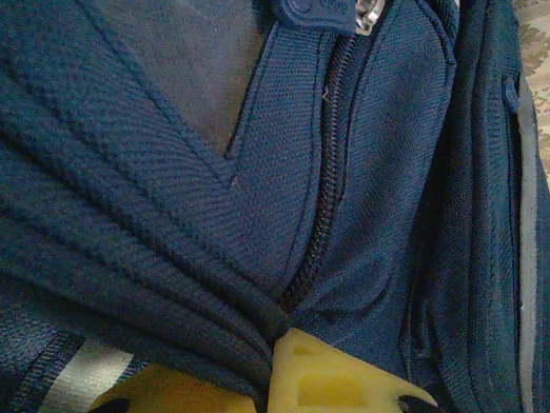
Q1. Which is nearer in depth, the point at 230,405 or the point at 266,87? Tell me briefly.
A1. Going with the point at 230,405.

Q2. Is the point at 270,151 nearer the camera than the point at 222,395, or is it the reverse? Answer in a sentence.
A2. The nearer one is the point at 222,395.

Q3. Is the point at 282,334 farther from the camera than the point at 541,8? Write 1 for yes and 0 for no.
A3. 0

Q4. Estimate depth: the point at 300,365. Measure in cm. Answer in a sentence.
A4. The point at 300,365 sits about 7.3 cm away.

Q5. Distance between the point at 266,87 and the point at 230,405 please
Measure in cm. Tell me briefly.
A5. Just about 8.2 cm.

